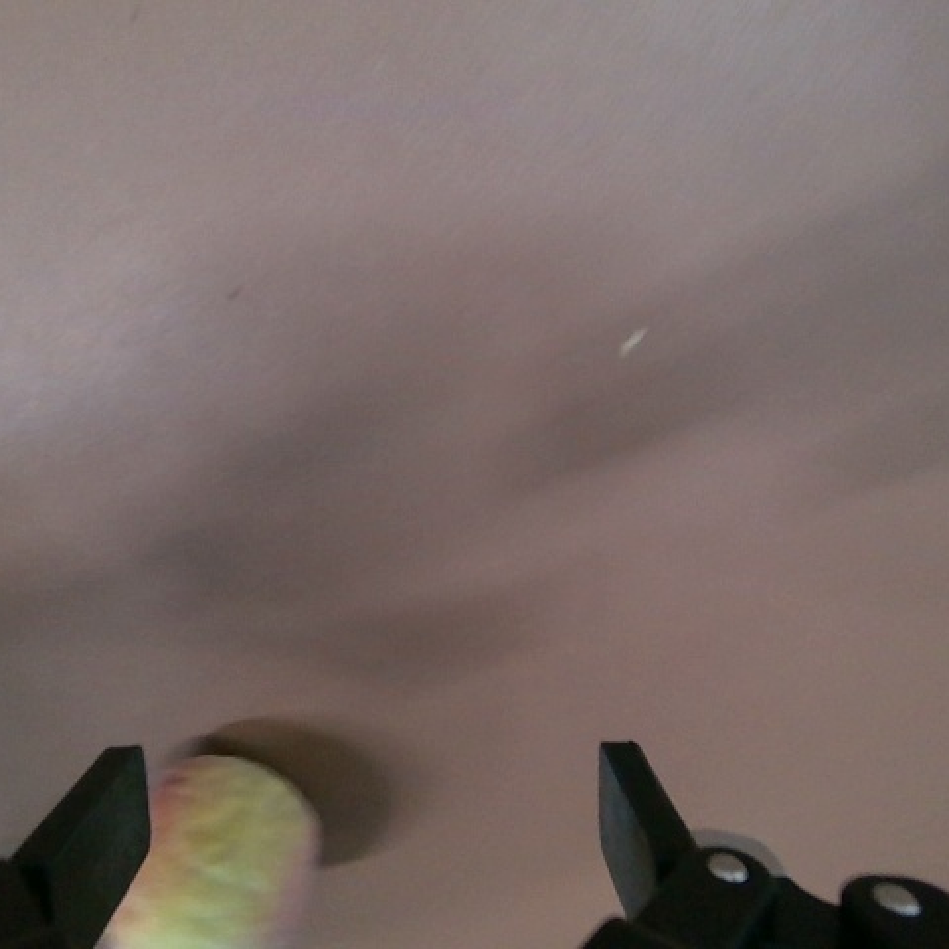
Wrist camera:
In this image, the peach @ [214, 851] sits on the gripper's left.
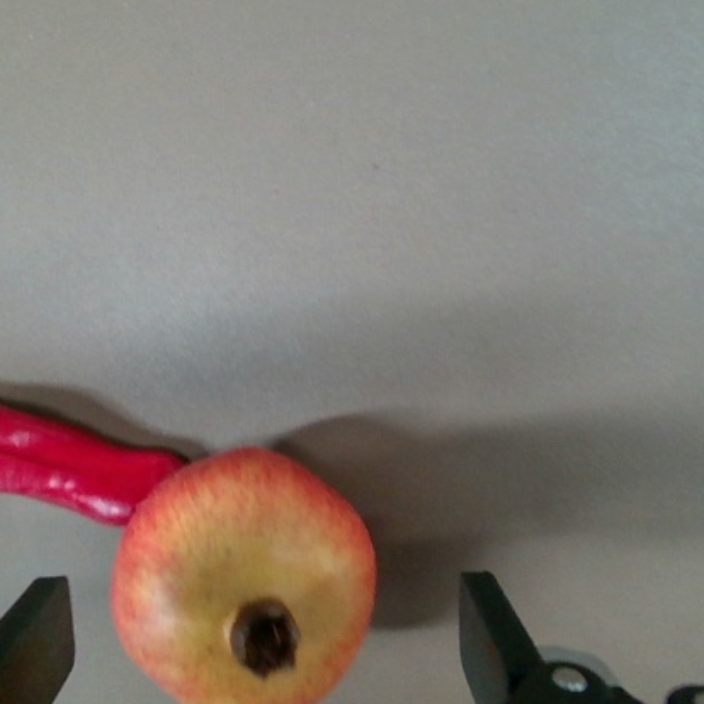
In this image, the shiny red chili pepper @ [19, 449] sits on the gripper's left.
